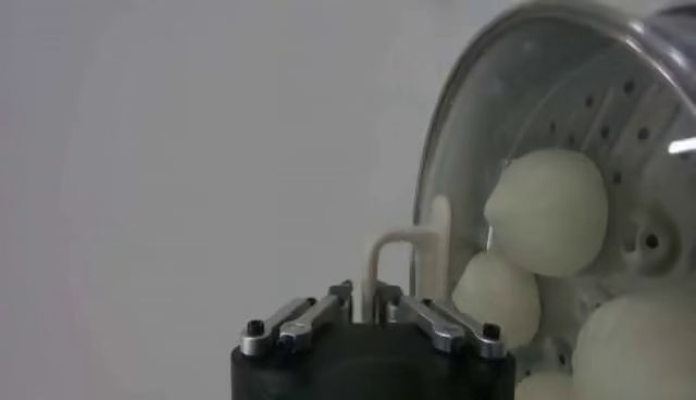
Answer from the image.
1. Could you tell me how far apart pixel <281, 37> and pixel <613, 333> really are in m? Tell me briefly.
Just about 0.492 meters.
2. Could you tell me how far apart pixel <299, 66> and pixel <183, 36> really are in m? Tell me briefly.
Just about 0.165 meters.
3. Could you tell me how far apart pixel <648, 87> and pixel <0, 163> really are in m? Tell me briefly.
Just about 0.713 meters.
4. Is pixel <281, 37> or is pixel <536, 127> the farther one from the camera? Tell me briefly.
Pixel <281, 37> sits farther back.
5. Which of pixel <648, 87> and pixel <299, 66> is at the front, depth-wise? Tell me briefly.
Pixel <648, 87> is closer.
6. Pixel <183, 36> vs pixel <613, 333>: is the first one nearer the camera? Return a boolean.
False
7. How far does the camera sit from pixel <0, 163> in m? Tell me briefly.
About 0.496 meters.
